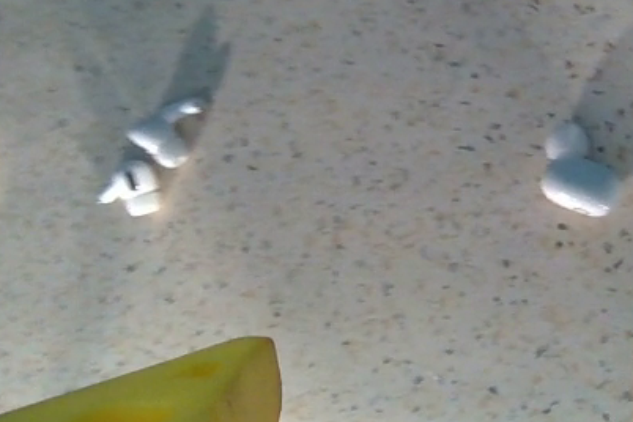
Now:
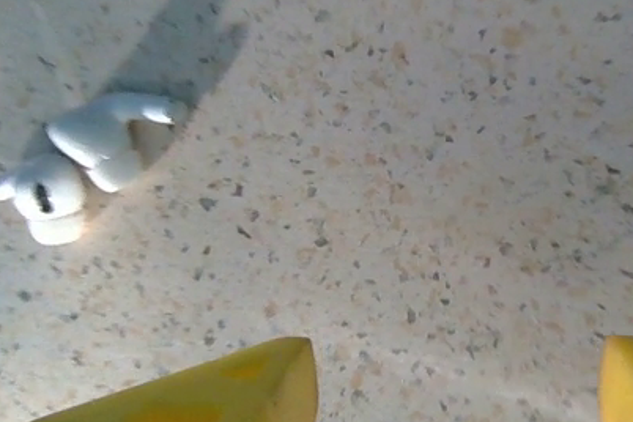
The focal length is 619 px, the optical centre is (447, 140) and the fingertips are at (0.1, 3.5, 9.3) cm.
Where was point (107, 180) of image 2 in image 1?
[167, 159]
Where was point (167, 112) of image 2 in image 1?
[194, 104]
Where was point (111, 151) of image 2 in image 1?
[166, 139]
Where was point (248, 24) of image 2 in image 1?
[231, 40]
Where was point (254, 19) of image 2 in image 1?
[234, 36]
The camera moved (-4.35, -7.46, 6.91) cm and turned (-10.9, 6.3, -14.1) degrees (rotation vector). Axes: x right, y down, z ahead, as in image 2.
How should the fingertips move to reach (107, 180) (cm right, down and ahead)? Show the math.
Same point in image 1: (167, 159)
Lens distortion: small
Without the rotation = (167, 159) rotated by (10.9, -6.3, 14.1) degrees = (92, -45)
Shift in y = -45 − 180 = -225 px
Pixels from centre = -45 − 140 = -185 px
Depth = (focal length × move down − pixels from centre × move ahead) / shift = (619 × (-7.46) − (-185) × 6.91) / (-225) = (-4617.74 − (-1278.35)) / (-225) = -3339.39 / (-225) = 14.8 cm
Right of the camera = (x − centre x) × depth / focal length = (107 − 447) × 14.8 / 619 = -8.1 cm
Down from the camera = (y − centre y) × depth / focal length = (180 − 140) × 14.8 / 619 = 1.0 cm
From the fingertips = (right, down, depth) − fingertips = (-8.1, 1.0, 14.8) − (0.1, 3.5, 9.3) = (-8.2, -2.5, 5.5) cm
Would closing now pinch that exact spot? no
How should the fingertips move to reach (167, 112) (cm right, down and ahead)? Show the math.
Same point in image 1: (194, 104)
Lens distortion: small
Without the rotation = (194, 104) rotated by (10.9, -6.3, 14.1) degrees = (132, -98)
Shift in y = -98 − 112 = -210 px
Pixels from centre = -98 − 140 = -238 px
Depth = (focal length × move down − pixels from centre × move ahead) / shift = (619 × (-7.46) − (-238) × 6.91) / (-210) = (-4617.74 − (-1644.58)) / (-210) = -2973.16 / (-210) = 14.2 cm
Right of the camera = (x − centre x) × depth / focal length = (167 − 447) × 14.2 / 619 = -6.4 cm
Down from the camera = (y − centre y) × depth / focal length = (112 − 140) × 14.2 / 619 = -0.6 cm
From the fingertips = (right, down, depth) − fingertips = (-6.4, -0.6, 14.2) − (0.1, 3.5, 9.3) = (-6.5, -4.1, 4.9) cm
Would closing now pinch that exact spot? no
